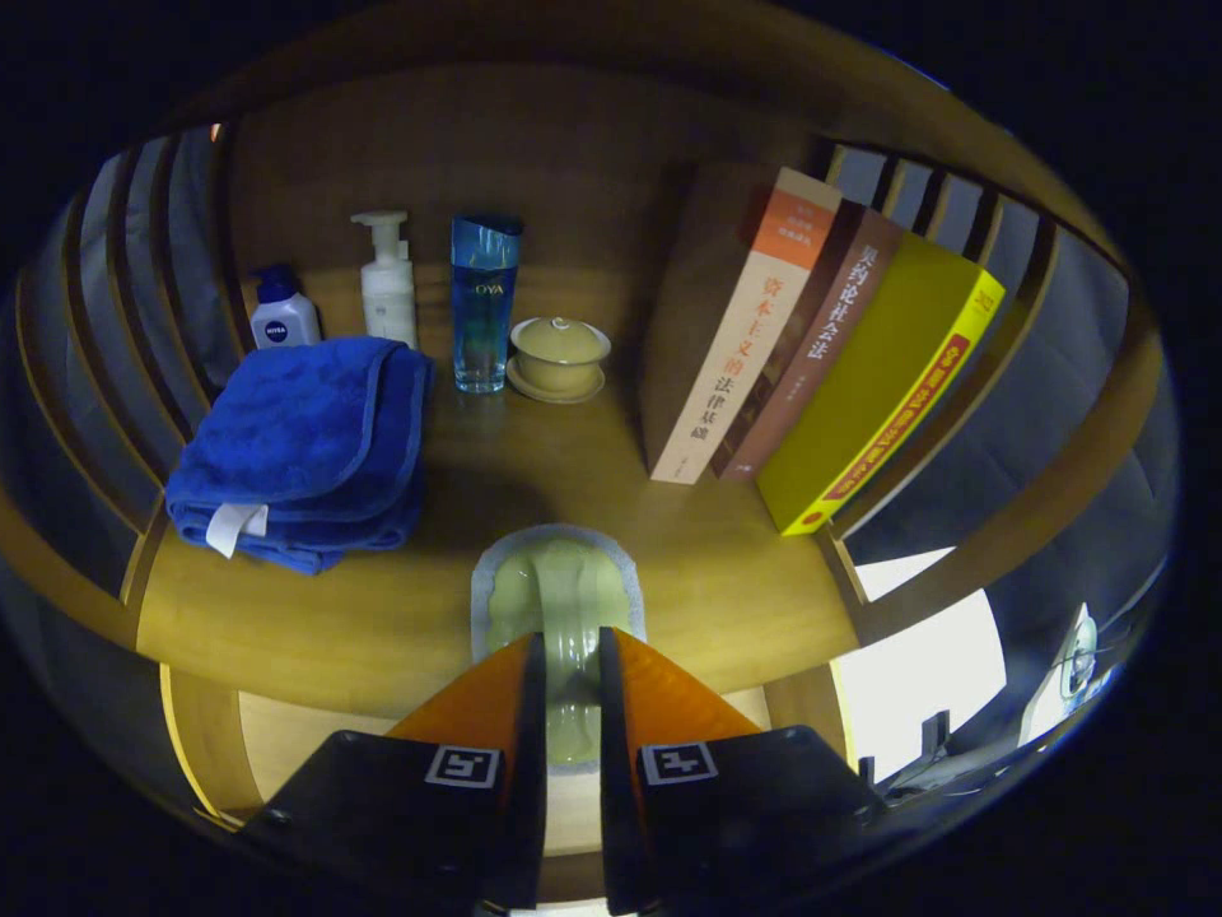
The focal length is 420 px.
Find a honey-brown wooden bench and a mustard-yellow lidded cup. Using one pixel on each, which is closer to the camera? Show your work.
Honey-brown wooden bench: pixel (353, 611), depth ≈ 20.4 cm
Mustard-yellow lidded cup: pixel (558, 353), depth ≈ 30.3 cm
Comparison: 20.4 < 30.3
Answer: honey-brown wooden bench
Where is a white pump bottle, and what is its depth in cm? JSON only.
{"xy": [387, 284], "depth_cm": 26.9}
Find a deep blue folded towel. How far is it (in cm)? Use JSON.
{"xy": [303, 447], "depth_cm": 20.1}
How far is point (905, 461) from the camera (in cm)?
20.6
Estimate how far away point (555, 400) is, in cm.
34.2
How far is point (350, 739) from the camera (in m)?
0.06
